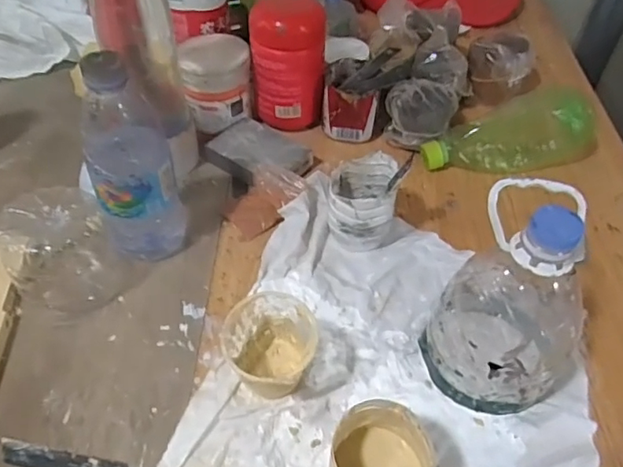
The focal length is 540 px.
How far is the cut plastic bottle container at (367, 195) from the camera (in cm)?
51.5
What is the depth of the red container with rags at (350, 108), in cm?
64.8
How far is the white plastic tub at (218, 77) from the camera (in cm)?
61.5
